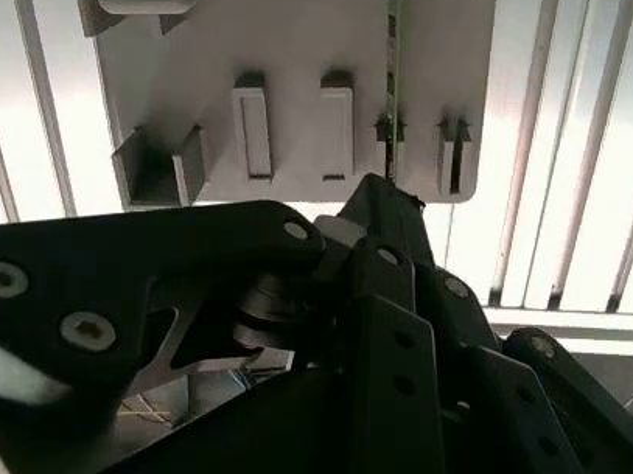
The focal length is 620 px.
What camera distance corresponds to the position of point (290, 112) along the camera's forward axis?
346 mm

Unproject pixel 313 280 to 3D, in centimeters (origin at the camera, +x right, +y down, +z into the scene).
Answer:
(0.0, 0.8, 11.5)

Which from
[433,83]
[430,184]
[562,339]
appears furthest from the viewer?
[562,339]

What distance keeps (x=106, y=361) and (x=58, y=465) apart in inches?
0.49

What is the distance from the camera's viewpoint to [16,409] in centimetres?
7.2

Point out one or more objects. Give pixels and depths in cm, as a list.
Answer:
- plate (299, 17): 32.1 cm

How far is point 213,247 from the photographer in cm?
10.2

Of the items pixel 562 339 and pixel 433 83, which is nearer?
pixel 433 83

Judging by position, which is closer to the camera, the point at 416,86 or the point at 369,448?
the point at 369,448

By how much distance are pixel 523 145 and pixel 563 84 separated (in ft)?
0.132

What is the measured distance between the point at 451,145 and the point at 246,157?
115mm

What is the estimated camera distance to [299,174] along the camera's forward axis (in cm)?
36.4

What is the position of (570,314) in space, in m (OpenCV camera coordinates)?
(0.172, 0.053, 0.409)

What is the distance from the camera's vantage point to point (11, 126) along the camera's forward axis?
374mm

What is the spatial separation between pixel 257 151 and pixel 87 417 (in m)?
0.287

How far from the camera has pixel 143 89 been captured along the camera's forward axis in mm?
347

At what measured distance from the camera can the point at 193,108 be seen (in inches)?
13.78

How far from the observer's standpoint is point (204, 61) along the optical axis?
1.103 feet
